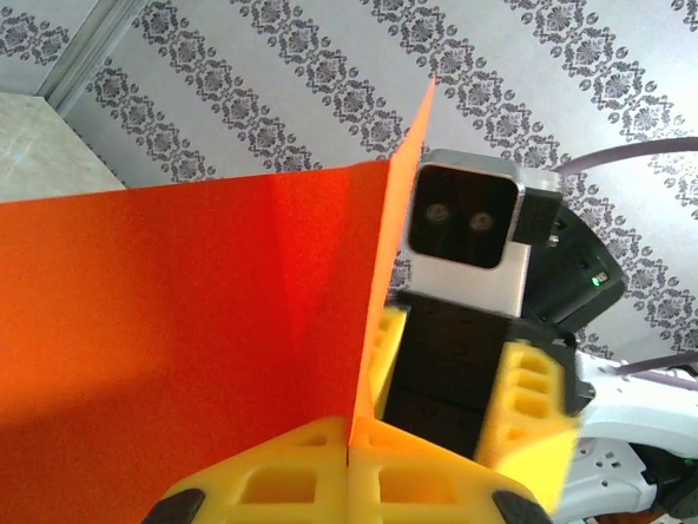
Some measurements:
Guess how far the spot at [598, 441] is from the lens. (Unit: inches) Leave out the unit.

17.6

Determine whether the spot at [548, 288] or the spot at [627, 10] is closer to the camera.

spot at [548, 288]

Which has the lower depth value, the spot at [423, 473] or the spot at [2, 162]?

spot at [423, 473]

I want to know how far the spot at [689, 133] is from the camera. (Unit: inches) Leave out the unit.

24.7

